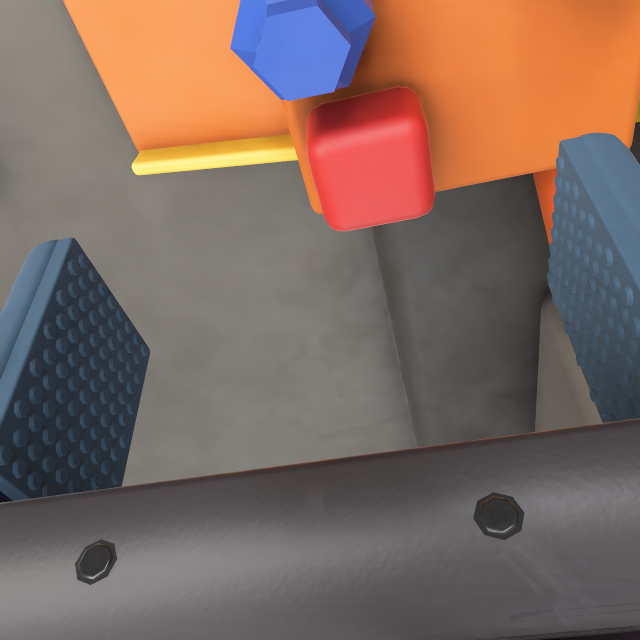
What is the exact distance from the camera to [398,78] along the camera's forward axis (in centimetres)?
23.3

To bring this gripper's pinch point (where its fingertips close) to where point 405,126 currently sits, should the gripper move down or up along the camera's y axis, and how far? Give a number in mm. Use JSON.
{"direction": "up", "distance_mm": 55}

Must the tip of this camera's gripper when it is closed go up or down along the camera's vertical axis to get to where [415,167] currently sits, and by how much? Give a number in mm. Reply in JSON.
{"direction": "up", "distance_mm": 43}

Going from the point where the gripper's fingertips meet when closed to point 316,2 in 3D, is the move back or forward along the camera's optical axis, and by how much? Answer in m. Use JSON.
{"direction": "forward", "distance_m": 0.045}

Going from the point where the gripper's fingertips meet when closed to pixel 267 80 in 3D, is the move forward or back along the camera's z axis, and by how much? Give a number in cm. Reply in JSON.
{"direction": "forward", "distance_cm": 5.8}

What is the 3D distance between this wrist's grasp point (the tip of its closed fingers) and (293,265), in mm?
329

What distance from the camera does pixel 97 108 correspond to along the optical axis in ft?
1.198

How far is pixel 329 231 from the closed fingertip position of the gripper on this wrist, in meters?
0.309

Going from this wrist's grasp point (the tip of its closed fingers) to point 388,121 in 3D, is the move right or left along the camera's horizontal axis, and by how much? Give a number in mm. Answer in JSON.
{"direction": "right", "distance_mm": 23}

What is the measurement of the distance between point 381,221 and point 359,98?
47 mm

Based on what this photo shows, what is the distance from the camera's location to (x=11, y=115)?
1.205ft

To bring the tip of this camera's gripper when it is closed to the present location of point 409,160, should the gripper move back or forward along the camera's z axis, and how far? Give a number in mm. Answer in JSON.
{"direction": "forward", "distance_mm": 89}

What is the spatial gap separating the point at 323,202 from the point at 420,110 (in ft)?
0.160

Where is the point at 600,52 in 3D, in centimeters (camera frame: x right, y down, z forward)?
(10.4, -10.0, 22.7)

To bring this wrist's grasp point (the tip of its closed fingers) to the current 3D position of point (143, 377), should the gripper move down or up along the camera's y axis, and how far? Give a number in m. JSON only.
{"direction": "down", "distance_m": 0.026}

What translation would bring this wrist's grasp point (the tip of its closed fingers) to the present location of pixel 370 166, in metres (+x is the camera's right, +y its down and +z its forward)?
(0.018, -0.043, 0.090)

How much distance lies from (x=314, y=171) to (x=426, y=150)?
0.136 ft

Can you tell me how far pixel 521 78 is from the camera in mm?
233

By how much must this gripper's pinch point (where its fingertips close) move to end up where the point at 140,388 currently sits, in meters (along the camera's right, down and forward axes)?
(-0.042, 0.029, 0.011)

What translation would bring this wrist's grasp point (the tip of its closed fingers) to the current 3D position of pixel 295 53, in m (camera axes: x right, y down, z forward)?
(-0.008, -0.067, 0.053)
